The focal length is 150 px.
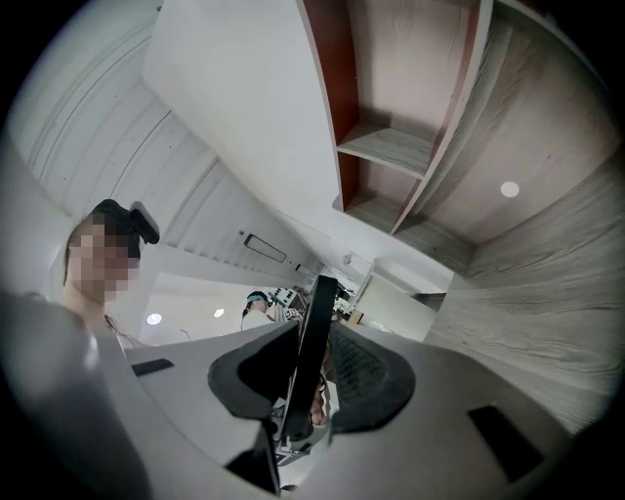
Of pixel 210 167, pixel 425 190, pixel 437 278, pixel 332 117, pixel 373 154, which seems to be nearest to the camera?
pixel 332 117

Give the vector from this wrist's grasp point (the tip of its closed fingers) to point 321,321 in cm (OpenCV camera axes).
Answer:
(1.2, 0.2, -0.3)

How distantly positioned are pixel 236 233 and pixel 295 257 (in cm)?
188.9

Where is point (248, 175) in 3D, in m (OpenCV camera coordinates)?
(-0.634, -0.697, 1.259)

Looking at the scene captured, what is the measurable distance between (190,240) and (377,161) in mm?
2107

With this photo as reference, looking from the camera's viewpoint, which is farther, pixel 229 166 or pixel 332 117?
pixel 229 166

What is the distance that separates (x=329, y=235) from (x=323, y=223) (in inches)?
11.68

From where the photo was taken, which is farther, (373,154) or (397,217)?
(397,217)

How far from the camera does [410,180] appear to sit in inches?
15.00

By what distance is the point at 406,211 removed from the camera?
0.35 metres

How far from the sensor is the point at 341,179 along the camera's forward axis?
0.41 m

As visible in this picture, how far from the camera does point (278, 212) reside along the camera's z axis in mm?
1995

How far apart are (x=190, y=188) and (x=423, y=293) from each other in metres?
2.63

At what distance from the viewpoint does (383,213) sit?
0.55 m

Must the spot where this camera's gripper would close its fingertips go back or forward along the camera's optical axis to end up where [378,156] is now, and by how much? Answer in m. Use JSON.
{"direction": "forward", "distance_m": 0.174}

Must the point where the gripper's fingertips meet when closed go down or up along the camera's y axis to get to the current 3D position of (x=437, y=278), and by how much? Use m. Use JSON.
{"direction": "down", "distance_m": 0.164}

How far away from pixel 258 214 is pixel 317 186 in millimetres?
1711

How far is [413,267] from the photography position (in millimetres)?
950

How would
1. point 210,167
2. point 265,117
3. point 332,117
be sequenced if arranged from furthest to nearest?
point 210,167
point 265,117
point 332,117

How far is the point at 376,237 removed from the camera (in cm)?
92.1

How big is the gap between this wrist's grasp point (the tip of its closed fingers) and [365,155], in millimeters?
342

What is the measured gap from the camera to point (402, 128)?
259 mm

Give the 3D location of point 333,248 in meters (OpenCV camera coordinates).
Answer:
(0.255, 0.008, 1.986)

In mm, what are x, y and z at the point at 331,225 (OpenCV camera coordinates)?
(141, -192, 1218)

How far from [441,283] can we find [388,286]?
0.42m

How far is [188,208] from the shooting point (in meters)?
1.34
